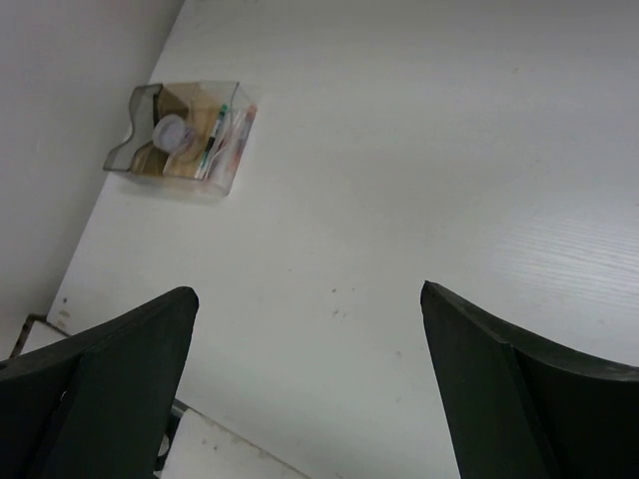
Input: How far from the spot at pixel (560, 407) is the tray at pixel (225, 182)? Give it in centimetres.
Output: Approximately 58.1 centimeters.
Input: Please report the distance between the lens and the tray at pixel (225, 182). Give it in centimetres.
Output: It's about 60.1 centimeters away.
Input: Figure out whether the spot at pixel (479, 399) or the spot at pixel (424, 105) is nearer the camera.
Output: The spot at pixel (479, 399), it seems.
Input: Which is the more faraway one, the spot at pixel (560, 407) or the spot at pixel (148, 421)?
Output: It's the spot at pixel (148, 421).
Input: What's the spatial distance between the spot at pixel (424, 105) and the spot at pixel (24, 331)? Give it in centimetres.
Output: I'd say 78.8 centimeters.
Input: Please report the distance between the lens and the spot at pixel (116, 103). Give it in centimetres.
Output: It's roughly 76.7 centimeters from the lens.
